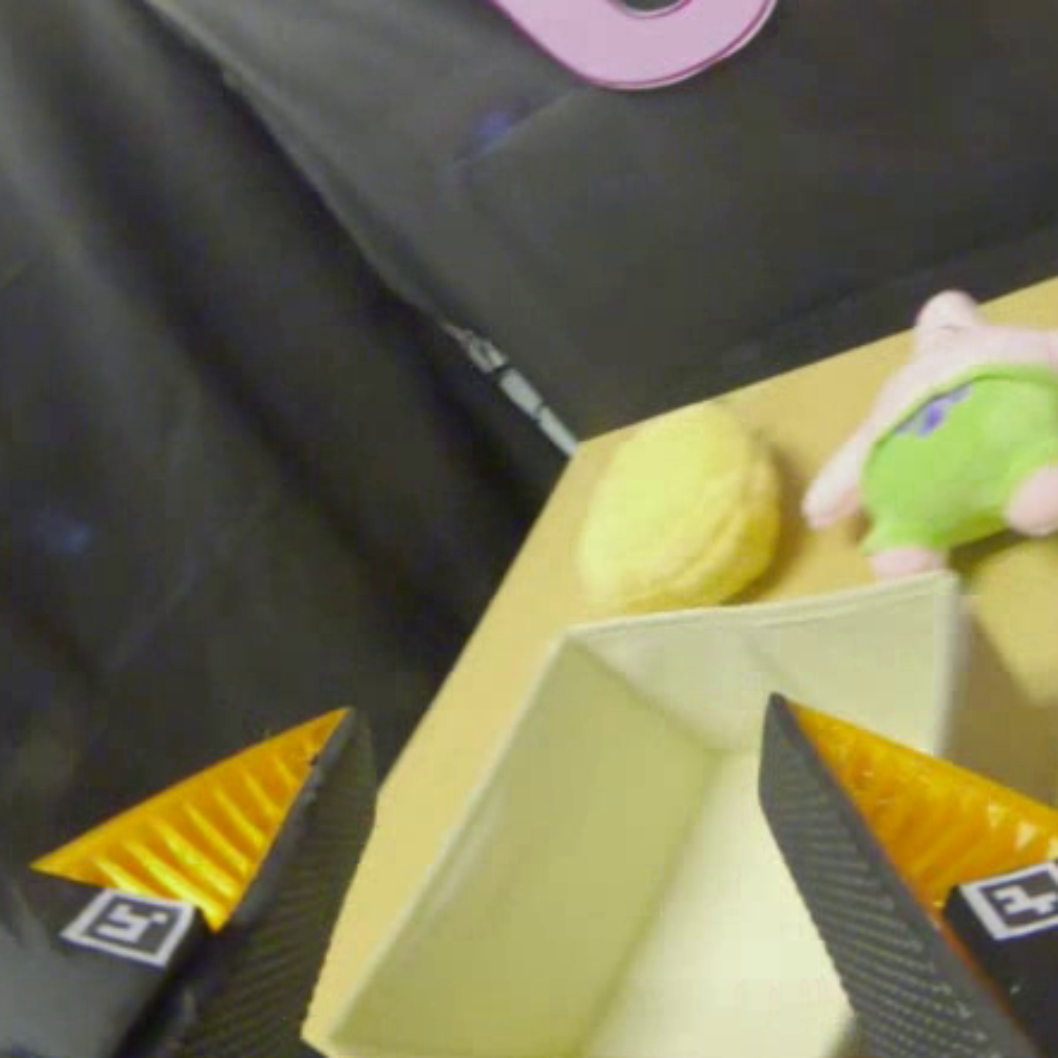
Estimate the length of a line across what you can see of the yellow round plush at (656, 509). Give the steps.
Real span ≈ 14.0 cm
Opposite edges: (586, 519), (781, 494)
Apparent span = √((781 - 586)² + (519 - 494)²) = 197 px
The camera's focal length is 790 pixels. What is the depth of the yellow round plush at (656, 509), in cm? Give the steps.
Distance from the camera = focal length · real span / apparent span = 790 · 14.0 / 197 = 56.1 cm
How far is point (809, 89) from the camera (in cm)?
66.6
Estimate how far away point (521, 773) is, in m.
0.299
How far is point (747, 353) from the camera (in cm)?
88.2
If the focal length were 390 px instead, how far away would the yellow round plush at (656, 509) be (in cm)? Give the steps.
Distance from the camera = focal length · real span / apparent span = 390 · 14.0 / 197 = 27.7 cm
